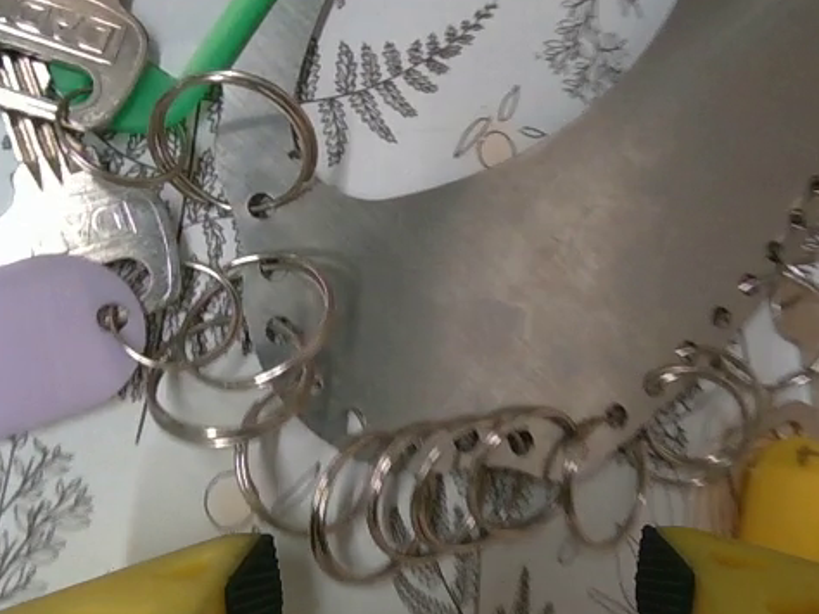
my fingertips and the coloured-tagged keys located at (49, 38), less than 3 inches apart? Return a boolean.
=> false
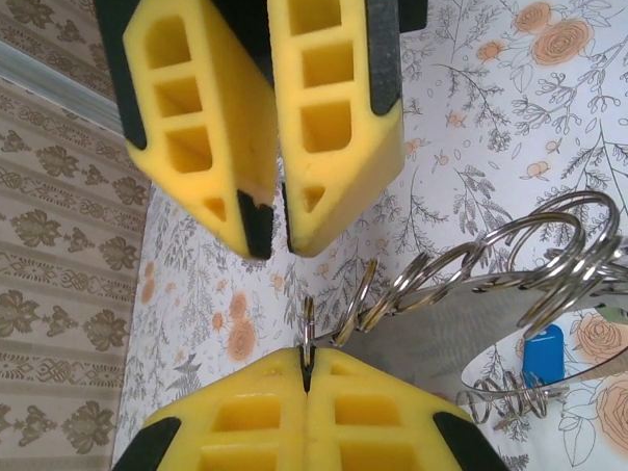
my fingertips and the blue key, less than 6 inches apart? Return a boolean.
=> false
